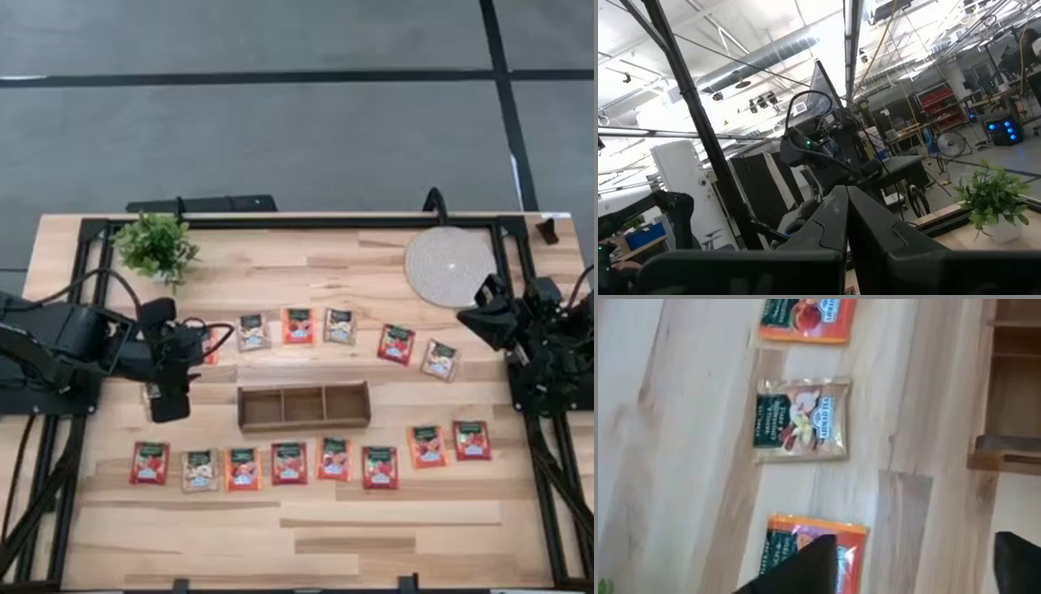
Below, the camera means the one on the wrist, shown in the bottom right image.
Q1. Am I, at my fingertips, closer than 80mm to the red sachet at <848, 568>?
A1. no

